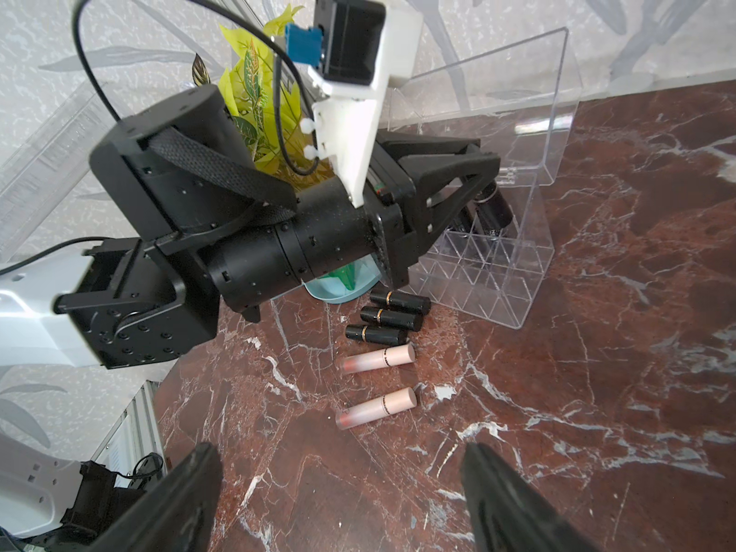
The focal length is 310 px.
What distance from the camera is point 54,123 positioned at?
0.486 metres

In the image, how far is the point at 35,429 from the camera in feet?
1.857

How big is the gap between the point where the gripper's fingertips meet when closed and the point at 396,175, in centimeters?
14.2

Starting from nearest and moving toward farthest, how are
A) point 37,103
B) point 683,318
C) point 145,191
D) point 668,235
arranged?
1. point 145,191
2. point 683,318
3. point 668,235
4. point 37,103

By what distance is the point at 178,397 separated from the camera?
0.569 m

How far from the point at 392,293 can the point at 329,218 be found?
208 millimetres

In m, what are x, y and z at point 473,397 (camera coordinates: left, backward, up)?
(-0.096, -0.299, -0.106)

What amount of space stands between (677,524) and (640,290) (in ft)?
0.497

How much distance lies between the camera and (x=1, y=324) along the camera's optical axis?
162 mm

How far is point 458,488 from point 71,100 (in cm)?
77.7

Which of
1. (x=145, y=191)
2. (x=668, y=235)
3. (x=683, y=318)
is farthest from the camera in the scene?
(x=668, y=235)

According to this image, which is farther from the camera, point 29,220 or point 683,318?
point 29,220

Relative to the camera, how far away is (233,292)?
193 millimetres

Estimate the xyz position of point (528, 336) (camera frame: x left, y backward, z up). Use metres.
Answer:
(-0.147, -0.302, -0.052)

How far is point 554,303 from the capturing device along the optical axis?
0.304 meters

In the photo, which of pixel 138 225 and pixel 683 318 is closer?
pixel 138 225

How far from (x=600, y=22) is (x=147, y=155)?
18.94 inches

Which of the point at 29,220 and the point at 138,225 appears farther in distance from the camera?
the point at 29,220

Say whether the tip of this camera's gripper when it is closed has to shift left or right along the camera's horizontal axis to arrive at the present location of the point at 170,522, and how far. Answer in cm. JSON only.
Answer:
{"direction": "left", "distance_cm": 3.6}

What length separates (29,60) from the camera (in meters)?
0.456

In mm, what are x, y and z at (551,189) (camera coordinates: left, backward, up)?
(-202, -367, 89)

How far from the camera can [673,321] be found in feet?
0.838

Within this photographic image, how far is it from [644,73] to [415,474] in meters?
0.478

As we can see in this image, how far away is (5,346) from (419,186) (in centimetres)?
27.0

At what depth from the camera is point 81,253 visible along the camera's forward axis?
0.193m

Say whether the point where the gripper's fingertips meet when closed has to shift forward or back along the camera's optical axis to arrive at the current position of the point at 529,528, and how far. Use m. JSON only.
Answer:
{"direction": "back", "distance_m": 0.026}

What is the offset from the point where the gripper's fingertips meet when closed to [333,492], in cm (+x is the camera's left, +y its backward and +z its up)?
(2.9, -22.7, -16.0)
